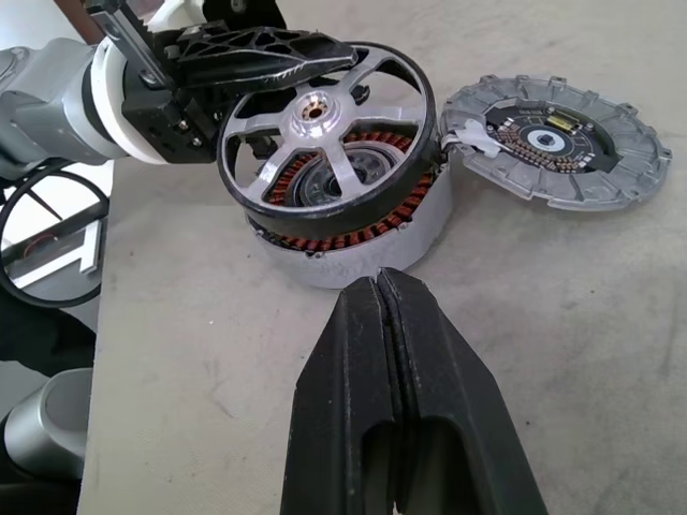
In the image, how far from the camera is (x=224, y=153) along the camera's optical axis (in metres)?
0.152

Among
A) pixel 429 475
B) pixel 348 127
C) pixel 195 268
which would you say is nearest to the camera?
pixel 429 475

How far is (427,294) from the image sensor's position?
0.264 ft

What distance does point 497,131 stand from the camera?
167 millimetres

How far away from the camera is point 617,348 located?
0.126m

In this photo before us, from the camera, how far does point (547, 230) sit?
0.515 feet

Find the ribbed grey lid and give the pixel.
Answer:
(558, 141)

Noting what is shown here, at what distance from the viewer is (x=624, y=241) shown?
0.145 metres

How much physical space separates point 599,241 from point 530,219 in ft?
0.081

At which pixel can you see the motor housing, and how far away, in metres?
[354,241], 0.152 metres

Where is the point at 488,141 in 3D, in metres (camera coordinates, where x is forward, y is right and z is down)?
(0.153, 0.055, -0.042)

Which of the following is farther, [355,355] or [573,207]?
[573,207]

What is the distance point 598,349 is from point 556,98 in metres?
0.110

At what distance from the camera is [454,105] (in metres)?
0.173

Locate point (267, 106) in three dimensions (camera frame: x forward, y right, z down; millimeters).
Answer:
(161, -26, -57)

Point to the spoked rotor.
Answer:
[323,141]

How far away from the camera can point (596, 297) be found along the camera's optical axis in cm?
13.7

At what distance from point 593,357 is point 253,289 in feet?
0.421

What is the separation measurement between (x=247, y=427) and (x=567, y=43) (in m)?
0.240

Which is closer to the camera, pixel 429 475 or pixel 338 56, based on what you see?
pixel 429 475
